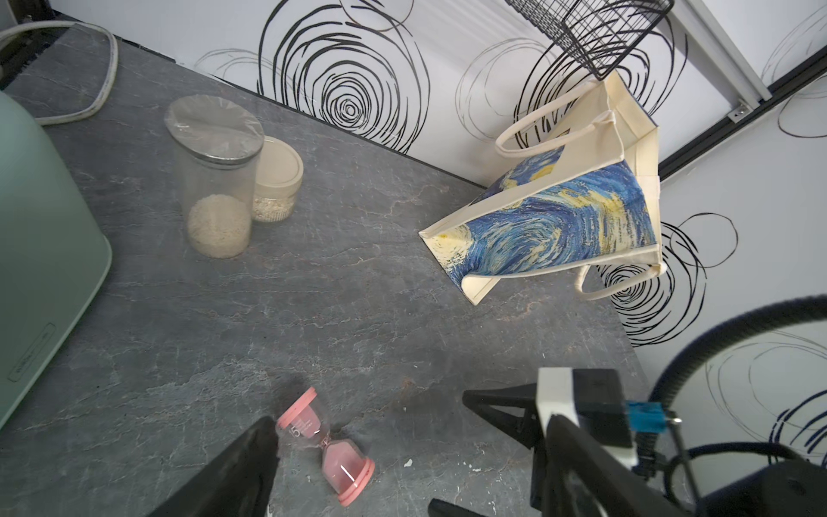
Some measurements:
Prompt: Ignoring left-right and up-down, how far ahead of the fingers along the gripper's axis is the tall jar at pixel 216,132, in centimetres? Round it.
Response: ~20 centimetres

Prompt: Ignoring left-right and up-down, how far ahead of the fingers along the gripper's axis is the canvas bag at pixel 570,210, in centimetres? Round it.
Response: ~31 centimetres

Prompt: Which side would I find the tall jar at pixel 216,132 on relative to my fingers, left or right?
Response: left

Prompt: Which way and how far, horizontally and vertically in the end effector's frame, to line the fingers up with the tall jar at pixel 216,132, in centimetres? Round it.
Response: left 16 centimetres, then up 7 centimetres

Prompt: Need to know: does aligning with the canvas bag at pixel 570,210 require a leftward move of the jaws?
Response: nope

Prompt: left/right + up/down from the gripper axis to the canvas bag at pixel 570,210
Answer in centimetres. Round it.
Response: right 21 centimetres, then down 3 centimetres

